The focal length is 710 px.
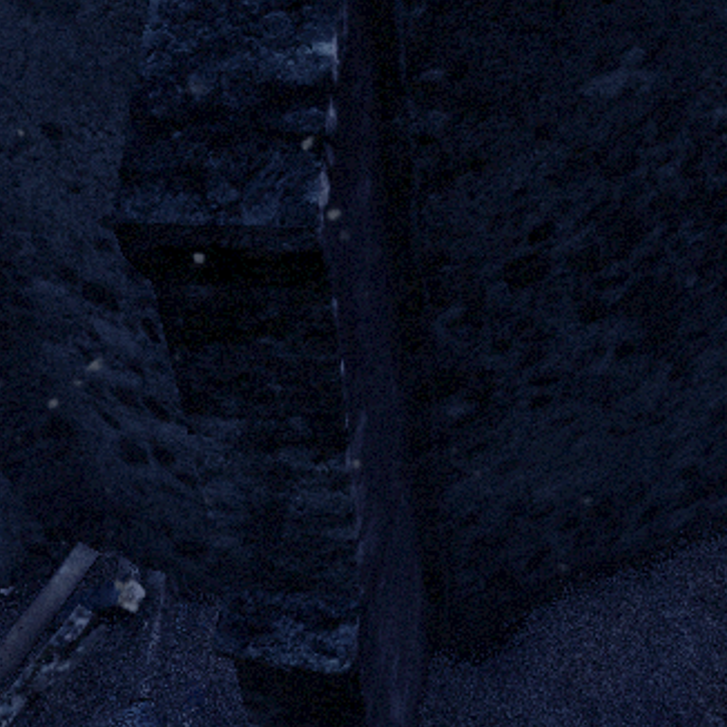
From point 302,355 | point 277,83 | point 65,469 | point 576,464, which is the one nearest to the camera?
point 277,83

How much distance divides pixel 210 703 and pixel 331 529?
2.81m

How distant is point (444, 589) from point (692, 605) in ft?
6.38

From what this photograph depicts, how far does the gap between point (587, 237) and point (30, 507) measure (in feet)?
14.9

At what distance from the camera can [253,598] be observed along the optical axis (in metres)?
3.28

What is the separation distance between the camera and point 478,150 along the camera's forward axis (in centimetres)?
327

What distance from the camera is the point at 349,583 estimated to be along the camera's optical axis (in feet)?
10.3

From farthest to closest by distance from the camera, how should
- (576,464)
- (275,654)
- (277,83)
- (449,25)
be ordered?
(576,464) > (275,654) > (449,25) > (277,83)

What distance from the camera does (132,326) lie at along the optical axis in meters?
4.50

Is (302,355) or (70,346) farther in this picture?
(70,346)

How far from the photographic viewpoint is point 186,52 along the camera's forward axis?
7.89 feet

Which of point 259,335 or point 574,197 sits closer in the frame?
point 259,335

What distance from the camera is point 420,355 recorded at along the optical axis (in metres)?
3.80

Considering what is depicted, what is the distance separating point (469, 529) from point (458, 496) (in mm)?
324

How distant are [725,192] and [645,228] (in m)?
0.59

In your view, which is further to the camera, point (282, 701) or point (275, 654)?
point (282, 701)

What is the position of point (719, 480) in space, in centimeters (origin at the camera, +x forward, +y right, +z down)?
(539, 279, 90)

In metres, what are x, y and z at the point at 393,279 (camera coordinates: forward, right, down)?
(3.47, 0.16, -0.42)

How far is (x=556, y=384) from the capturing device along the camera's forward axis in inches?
168

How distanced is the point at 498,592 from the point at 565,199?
286 cm

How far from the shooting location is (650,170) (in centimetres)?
365

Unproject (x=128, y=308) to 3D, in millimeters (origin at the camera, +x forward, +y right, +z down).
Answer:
(4429, -1353, -354)

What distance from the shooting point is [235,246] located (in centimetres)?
230
